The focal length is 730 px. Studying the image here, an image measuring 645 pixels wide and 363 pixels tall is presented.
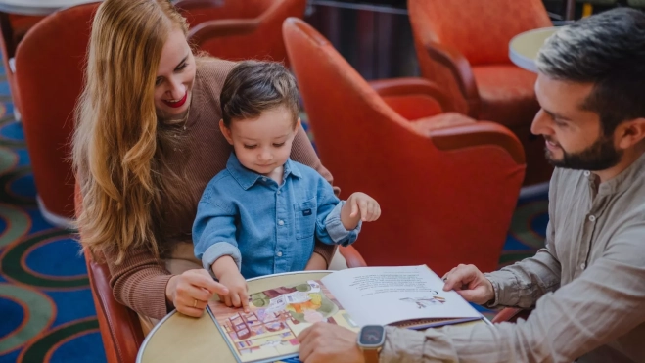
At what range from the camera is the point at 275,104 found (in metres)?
1.63

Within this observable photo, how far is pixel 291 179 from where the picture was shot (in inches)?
69.5

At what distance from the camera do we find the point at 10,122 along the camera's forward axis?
441 centimetres

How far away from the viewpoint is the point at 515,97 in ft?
11.4

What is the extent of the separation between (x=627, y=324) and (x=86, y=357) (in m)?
1.85

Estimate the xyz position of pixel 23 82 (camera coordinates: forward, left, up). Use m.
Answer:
(2.96, 1.22, 0.40)

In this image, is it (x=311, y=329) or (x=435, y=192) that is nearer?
(x=311, y=329)

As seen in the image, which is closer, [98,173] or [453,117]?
[98,173]

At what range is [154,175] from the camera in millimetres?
1701

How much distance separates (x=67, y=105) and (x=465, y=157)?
166cm

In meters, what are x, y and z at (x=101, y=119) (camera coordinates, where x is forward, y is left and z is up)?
(1.62, 0.49, 0.14)

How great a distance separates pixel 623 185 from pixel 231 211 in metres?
0.84

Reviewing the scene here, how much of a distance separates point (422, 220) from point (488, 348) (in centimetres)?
134

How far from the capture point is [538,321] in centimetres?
129

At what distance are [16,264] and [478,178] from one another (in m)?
1.93

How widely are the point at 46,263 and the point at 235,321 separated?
1931 mm

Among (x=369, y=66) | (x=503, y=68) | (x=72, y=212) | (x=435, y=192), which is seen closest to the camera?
(x=435, y=192)

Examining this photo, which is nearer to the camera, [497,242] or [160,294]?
[160,294]

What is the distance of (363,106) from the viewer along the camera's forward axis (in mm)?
2500

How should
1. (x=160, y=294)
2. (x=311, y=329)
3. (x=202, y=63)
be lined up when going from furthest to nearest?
(x=202, y=63) > (x=160, y=294) > (x=311, y=329)

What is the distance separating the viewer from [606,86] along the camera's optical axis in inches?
50.4

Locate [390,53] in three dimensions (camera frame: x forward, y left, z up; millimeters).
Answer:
(5020, -466, 885)

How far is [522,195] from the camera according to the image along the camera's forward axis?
359cm
